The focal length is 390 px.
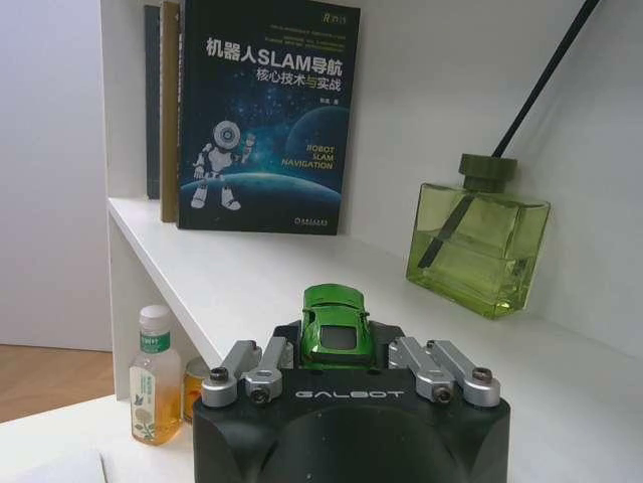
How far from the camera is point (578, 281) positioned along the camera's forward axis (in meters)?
0.282

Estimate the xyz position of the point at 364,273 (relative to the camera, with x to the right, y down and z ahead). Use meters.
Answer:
(0.045, 0.027, 0.367)

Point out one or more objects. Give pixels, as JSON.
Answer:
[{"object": "green toy car", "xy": [337, 320]}]

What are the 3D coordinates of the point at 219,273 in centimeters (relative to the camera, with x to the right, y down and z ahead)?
(-8.2, 2.5, 33.5)

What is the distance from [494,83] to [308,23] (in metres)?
0.224

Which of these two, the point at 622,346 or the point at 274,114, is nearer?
the point at 622,346

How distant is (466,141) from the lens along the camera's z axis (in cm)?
34.9

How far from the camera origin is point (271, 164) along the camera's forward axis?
0.461m

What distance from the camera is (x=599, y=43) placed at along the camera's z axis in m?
0.259

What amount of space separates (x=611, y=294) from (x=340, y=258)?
226 millimetres

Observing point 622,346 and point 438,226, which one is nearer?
point 622,346

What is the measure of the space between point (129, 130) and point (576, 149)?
52.7 centimetres

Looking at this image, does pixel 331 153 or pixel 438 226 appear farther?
pixel 331 153

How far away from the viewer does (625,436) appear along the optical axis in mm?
186

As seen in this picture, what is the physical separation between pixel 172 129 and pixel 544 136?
1.229 ft

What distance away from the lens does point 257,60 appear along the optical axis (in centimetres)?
43.1

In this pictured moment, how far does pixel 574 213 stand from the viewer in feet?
0.923

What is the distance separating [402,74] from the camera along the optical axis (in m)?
0.411
